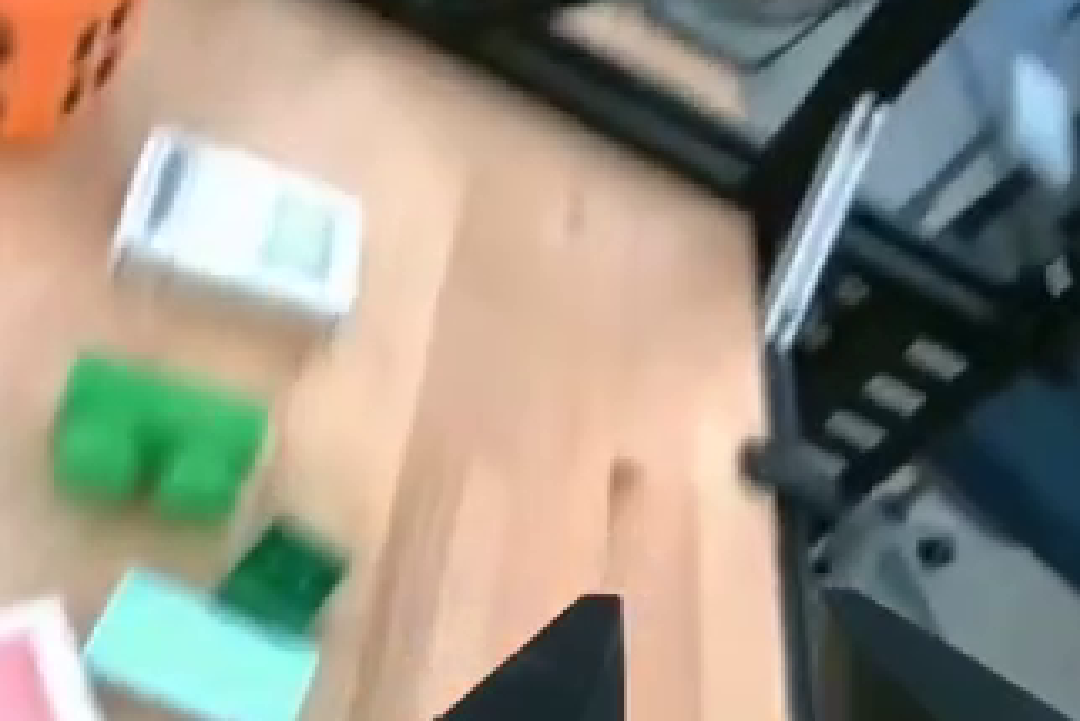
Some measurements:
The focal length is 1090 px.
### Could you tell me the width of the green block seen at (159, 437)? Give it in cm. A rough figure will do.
approximately 4 cm

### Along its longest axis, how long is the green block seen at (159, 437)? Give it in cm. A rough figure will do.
approximately 6 cm

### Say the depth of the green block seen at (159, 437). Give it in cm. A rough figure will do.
approximately 35 cm

